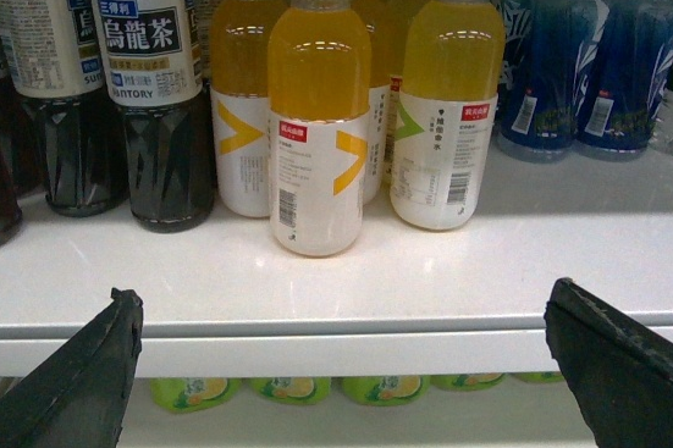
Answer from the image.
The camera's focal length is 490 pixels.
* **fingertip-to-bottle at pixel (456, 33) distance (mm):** 249
